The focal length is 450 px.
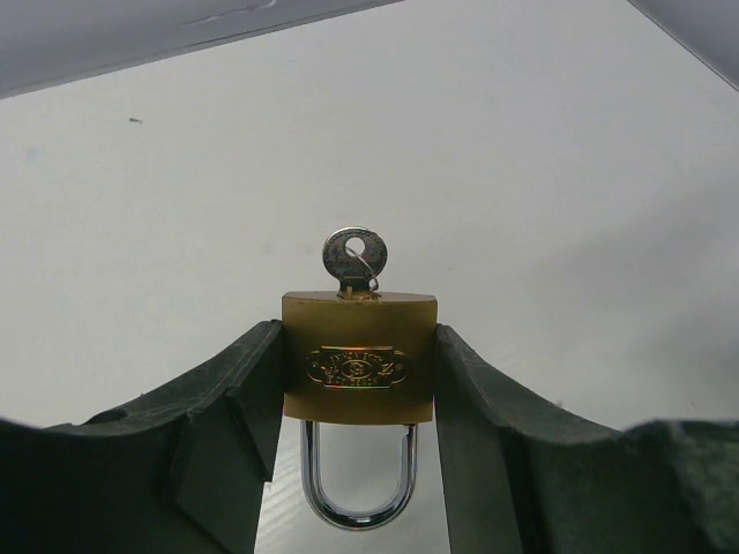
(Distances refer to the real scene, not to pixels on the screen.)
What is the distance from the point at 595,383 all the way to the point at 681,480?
313 mm

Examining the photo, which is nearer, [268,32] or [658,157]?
[658,157]

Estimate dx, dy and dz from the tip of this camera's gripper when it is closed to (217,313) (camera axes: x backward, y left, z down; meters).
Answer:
(-0.167, 0.105, 0.006)

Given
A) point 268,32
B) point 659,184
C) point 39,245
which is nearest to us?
point 39,245

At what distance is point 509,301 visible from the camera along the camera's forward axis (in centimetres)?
33.6

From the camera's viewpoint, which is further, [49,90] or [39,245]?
[49,90]

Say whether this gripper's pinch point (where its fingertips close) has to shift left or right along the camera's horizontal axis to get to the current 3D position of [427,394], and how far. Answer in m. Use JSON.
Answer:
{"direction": "right", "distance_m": 0.021}

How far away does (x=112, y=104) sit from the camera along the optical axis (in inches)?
15.71

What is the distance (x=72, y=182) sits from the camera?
1.175ft

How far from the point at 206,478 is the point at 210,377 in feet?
0.08

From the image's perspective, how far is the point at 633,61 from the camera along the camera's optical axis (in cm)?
48.1

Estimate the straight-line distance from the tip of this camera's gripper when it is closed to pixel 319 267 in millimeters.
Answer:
195

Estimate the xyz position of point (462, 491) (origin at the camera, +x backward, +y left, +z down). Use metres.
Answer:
(-0.092, -0.018, 0.043)

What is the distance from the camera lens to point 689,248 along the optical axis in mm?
369

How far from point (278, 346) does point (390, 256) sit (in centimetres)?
22.4

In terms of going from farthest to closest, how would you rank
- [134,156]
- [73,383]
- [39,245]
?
1. [134,156]
2. [39,245]
3. [73,383]

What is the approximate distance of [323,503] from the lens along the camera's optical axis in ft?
0.49

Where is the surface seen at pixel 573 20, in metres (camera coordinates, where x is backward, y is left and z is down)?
(-0.508, -0.226, -0.297)

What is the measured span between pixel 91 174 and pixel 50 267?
0.09m

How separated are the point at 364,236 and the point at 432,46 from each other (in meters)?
0.41

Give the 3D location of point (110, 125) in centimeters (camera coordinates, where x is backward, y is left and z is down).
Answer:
(-38.8, 22.9, -13.6)

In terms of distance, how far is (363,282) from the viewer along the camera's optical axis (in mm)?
140

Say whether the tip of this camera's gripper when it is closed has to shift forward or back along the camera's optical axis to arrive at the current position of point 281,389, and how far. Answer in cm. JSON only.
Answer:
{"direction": "back", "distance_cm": 1.8}

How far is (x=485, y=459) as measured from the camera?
0.07 meters

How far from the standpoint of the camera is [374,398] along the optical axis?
133 mm

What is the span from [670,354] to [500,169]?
0.20 meters

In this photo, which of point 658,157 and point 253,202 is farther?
point 658,157
